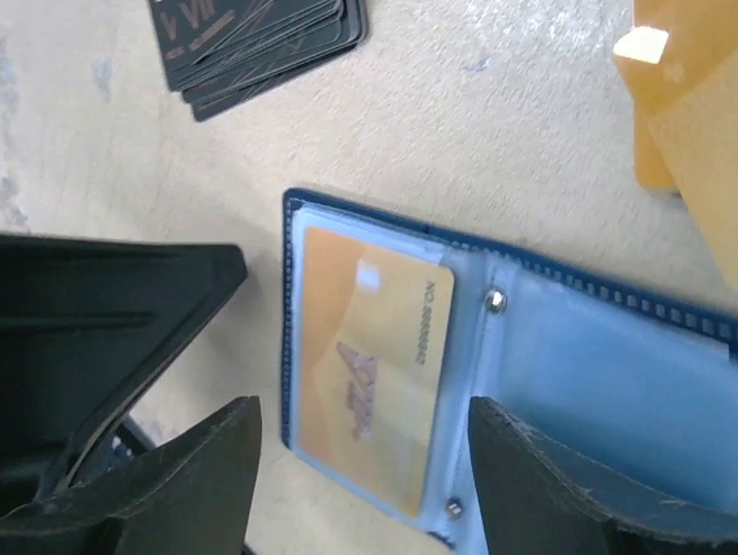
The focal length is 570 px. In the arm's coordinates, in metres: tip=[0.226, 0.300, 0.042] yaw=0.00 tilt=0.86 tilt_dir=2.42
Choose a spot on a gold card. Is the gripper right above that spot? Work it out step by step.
Gold card: at (373, 364)
Where the gripper would land: (414, 386)
Gap right in the image ≈ -0.015 m
Gap up in the image ≈ 0.003 m
Image right, in the arm's axes = (cos(yaw), sin(yaw)) = (cos(0.00), sin(0.00)) = (1.000, 0.000)
Image up, in the arm's axes = (-sin(yaw), cos(yaw)) = (0.000, 1.000)
Move = gap right * image right + gap up * image up = -0.015 * (1.000, 0.000) + 0.003 * (0.000, 1.000) = (-0.015, 0.003) m
Goal = tip + move = (0.226, 0.300) + (-0.015, 0.003) = (0.211, 0.303) m
Distance to move = sqrt((-0.015)^2 + 0.003^2) = 0.015 m
Lined up (within 0.02 m)? 0.015 < 0.02, so yes
